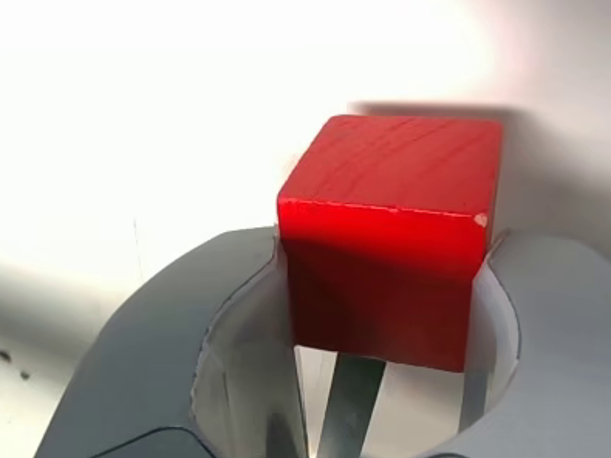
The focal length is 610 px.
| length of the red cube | 5.2 cm |
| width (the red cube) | 3.7 cm |
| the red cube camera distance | 10.5 cm |
